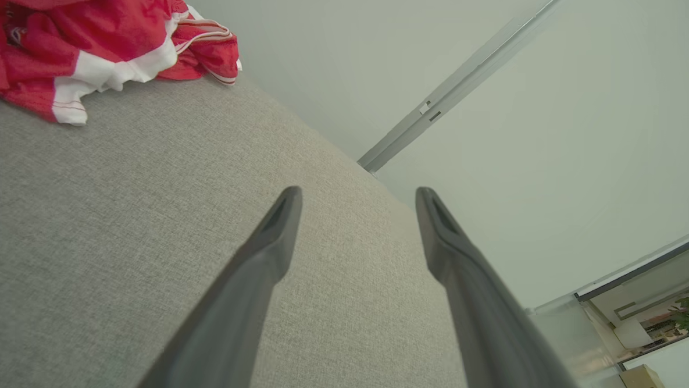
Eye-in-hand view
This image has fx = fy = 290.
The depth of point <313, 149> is 0.399 m.
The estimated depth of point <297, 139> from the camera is 0.384 m.
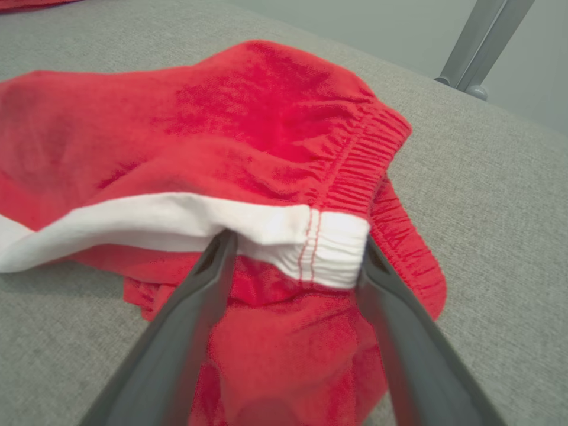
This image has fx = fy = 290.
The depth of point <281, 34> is 0.280 m.
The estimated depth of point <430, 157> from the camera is 0.198 m.
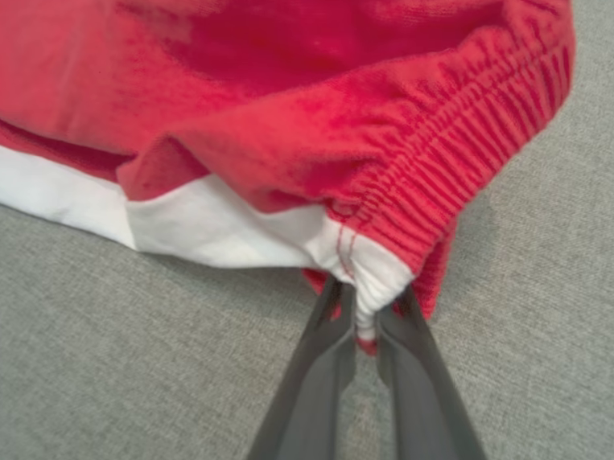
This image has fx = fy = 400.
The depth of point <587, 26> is 0.193 m.
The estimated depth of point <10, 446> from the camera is 0.112 m.
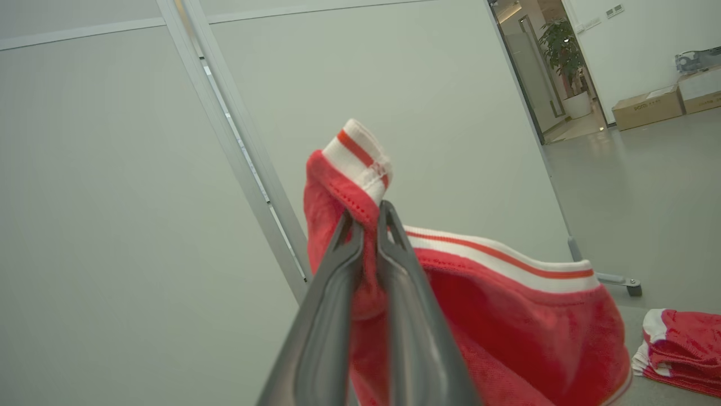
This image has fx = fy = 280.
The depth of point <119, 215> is 0.422 m.
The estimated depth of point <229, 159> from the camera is 0.526 m.
